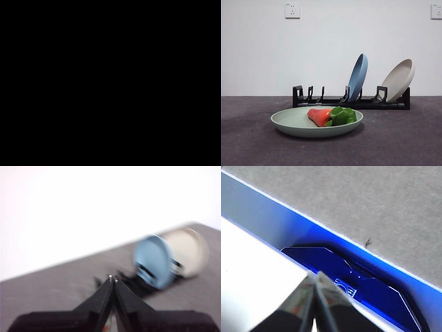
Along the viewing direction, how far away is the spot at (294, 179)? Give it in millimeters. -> 361
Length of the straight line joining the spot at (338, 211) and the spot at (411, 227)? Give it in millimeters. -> 81
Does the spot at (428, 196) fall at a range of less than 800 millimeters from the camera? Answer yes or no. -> Yes.
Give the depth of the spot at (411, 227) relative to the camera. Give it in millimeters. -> 320
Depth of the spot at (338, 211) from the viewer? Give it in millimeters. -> 343
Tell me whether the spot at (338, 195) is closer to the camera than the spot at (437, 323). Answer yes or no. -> Yes.
